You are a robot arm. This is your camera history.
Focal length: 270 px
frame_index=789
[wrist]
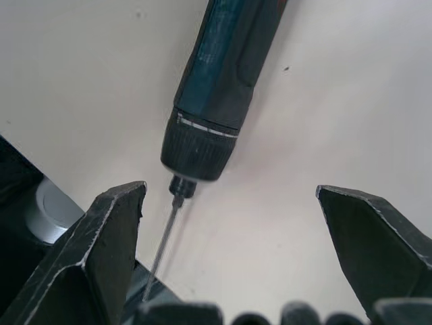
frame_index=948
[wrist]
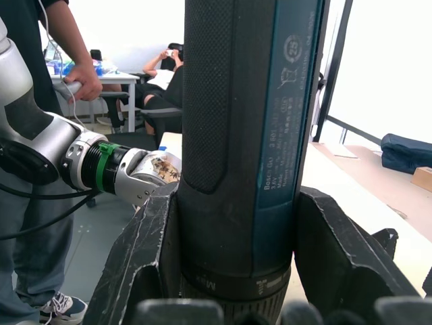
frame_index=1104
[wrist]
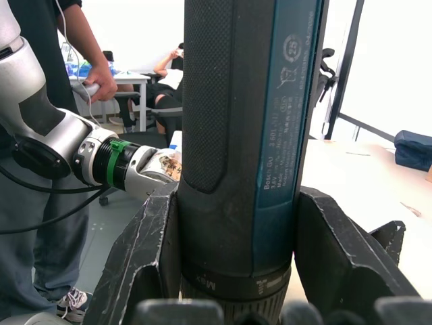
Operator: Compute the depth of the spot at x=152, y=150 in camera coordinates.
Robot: 29.4 centimetres
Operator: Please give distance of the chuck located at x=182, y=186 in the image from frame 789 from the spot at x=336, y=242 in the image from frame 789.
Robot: 8.6 centimetres
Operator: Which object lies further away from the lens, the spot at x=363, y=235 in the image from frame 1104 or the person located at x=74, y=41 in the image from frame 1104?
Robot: The person located at x=74, y=41 in the image from frame 1104
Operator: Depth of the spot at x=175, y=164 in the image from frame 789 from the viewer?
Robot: 14.2 centimetres
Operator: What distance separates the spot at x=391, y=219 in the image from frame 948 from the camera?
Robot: 40.2 centimetres
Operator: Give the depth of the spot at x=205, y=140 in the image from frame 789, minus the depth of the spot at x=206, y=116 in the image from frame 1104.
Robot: 7.0 centimetres
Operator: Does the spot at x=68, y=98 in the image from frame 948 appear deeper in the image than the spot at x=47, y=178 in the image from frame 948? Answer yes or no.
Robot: Yes
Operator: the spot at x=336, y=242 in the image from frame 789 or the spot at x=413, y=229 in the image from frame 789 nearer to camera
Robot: The spot at x=413, y=229 in the image from frame 789
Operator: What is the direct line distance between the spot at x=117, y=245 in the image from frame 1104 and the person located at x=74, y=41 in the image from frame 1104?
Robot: 80.3 centimetres
